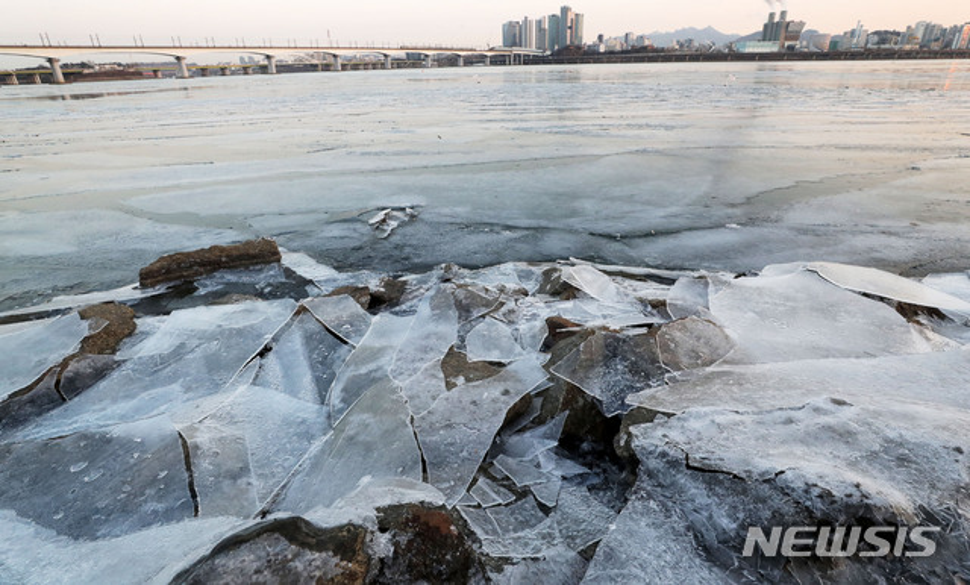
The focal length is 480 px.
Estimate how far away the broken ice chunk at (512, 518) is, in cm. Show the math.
Opposite edges: (495, 523), (541, 509)
Physical span: about 14.2 cm
Span in pixels = sqrt((541 - 495)^2 + (523 - 509)^2) = 48 px
Depth = focal length * physical span / span in pixels = 480 * 14.2 / 48 = 142.0 cm
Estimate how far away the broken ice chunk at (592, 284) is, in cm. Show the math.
Opposite edges: (566, 266), (621, 300)
Physical span: about 38.7 cm
Span in pixels = sqrt((621 - 566)^2 + (300 - 266)^2) = 65 px
Depth = focal length * physical span / span in pixels = 480 * 38.7 / 65 = 285.8 cm
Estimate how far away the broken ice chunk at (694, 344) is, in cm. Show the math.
Opposite edges: (655, 343), (734, 343)
Physical span: about 32.1 cm
Span in pixels = 734 - 655 = 79 px
Depth = focal length * physical span / span in pixels = 480 * 32.1 / 79 = 195.0 cm
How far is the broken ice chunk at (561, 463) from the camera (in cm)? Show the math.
Opposite edges: (543, 451), (587, 474)
Physical span: about 16.2 cm
Span in pixels = sqrt((587 - 543)^2 + (474 - 451)^2) = 50 px
Depth = focal length * physical span / span in pixels = 480 * 16.2 / 50 = 155.5 cm
